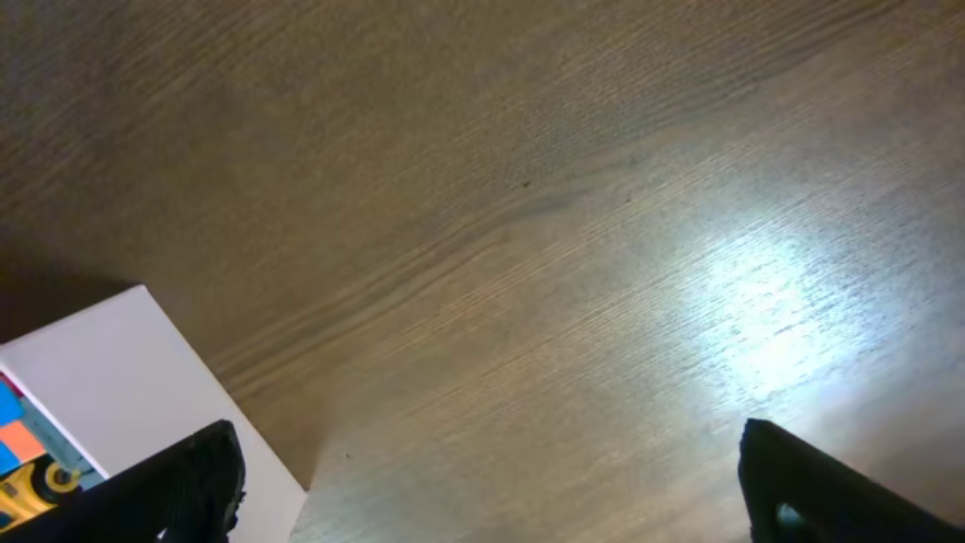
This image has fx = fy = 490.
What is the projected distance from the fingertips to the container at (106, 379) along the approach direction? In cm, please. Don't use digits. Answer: thirteen centimetres
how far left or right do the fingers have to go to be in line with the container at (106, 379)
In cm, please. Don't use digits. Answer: left: twenty centimetres
